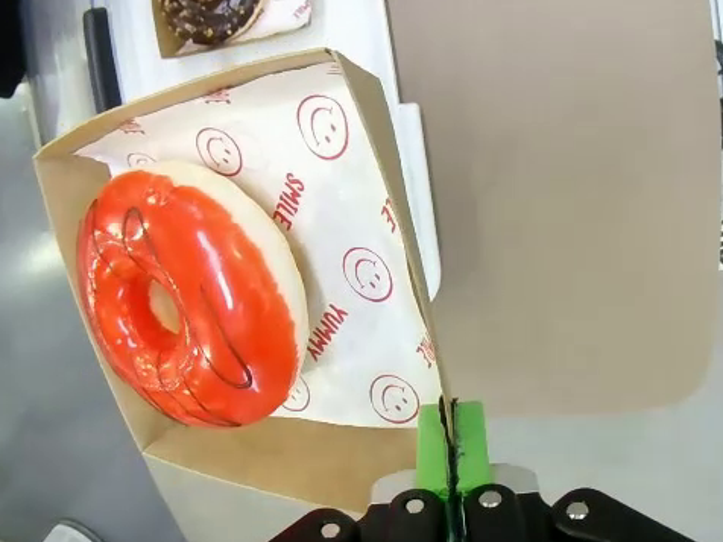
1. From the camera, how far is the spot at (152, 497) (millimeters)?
approx. 2146 millimeters
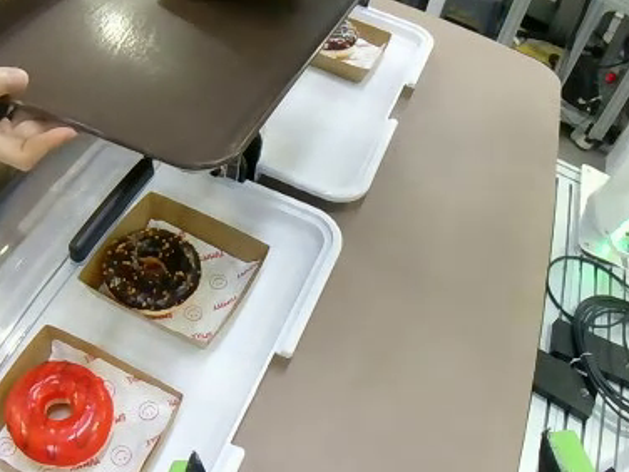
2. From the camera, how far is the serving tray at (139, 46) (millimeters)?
approx. 488 millimeters
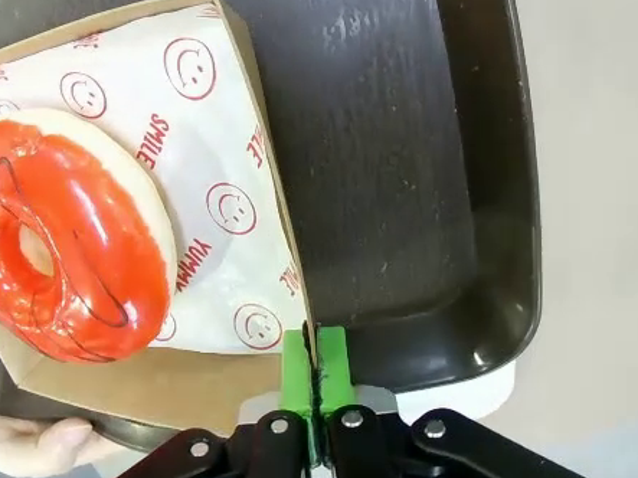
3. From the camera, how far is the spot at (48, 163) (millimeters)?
approx. 139 millimeters
